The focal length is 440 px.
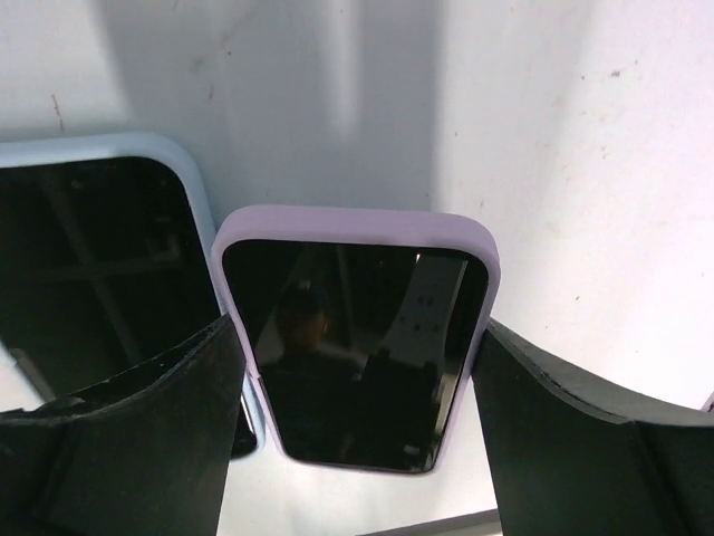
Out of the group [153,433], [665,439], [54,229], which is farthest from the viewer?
[54,229]

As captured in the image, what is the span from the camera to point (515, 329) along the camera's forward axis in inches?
7.73

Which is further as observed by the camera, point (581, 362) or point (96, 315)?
point (581, 362)

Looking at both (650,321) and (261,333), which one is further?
(650,321)

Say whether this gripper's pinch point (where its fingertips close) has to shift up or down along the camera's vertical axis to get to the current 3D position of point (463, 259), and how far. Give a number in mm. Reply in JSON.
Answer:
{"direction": "up", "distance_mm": 20}

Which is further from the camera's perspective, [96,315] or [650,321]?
[650,321]

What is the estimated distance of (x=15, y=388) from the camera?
167 millimetres

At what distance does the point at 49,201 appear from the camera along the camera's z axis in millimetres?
118

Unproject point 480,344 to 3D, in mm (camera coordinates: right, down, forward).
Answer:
(35, 22, 130)

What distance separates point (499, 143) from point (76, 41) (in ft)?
0.40

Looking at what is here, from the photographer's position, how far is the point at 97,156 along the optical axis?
0.374ft

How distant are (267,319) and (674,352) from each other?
0.22 meters

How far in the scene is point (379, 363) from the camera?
137mm

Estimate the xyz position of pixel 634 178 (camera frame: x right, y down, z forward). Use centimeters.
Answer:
(10.0, -3.4, 15.9)

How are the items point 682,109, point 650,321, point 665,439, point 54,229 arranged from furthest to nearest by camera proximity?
point 650,321 → point 682,109 → point 54,229 → point 665,439

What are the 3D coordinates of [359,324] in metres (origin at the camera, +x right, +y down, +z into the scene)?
(-0.001, 0.015, 0.125)

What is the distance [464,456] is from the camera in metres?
0.26

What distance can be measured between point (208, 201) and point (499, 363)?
97 millimetres

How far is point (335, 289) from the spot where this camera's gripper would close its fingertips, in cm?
3.7

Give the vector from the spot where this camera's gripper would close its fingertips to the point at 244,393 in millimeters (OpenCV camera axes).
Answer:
(-46, 32, 24)

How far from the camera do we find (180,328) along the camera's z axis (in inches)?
6.03

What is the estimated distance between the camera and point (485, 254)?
104 mm

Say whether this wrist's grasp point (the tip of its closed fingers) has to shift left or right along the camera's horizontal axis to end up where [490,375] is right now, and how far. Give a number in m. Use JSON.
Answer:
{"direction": "right", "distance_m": 0.036}

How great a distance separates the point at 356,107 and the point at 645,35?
89mm

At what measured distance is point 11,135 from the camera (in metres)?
0.12

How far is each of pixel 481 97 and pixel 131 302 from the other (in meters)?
0.13
